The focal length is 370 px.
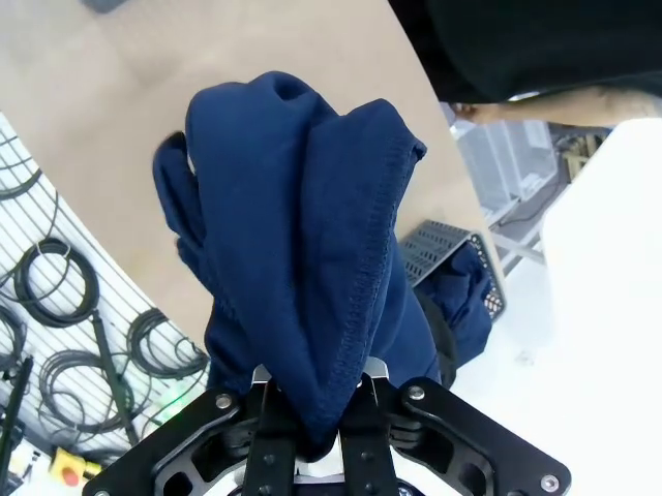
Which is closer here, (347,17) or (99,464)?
(347,17)

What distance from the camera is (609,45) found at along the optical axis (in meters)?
0.394

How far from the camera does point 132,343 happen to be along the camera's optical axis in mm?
683

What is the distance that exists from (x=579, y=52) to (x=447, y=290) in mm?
455

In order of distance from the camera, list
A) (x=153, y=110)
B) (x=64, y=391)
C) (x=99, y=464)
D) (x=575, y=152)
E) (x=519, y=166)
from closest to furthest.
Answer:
(x=153, y=110), (x=64, y=391), (x=99, y=464), (x=519, y=166), (x=575, y=152)

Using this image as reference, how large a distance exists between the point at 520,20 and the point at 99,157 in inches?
26.80

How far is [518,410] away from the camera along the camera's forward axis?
1.502m

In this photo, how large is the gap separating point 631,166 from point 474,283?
102.2 centimetres

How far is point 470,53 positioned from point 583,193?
605mm

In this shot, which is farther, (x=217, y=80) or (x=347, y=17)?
(x=347, y=17)

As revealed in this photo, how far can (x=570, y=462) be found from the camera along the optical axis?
1.179m

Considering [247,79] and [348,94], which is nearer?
[247,79]

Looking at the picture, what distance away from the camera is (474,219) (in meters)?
0.752

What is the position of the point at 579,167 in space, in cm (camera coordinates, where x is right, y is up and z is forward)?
(173.1, 61.6, 217.8)

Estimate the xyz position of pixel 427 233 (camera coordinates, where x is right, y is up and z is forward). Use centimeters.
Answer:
(17.4, 4.2, 66.2)

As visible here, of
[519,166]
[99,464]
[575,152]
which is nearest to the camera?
[99,464]

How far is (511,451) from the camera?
7.6 centimetres

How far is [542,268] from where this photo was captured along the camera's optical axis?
6.652 feet

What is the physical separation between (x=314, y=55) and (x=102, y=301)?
58.8 centimetres

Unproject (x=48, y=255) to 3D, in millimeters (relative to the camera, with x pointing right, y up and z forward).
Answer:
(-522, 1, 559)

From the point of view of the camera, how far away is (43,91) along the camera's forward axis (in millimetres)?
376

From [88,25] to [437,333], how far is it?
2.264ft

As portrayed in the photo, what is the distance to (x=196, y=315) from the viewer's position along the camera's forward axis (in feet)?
1.899
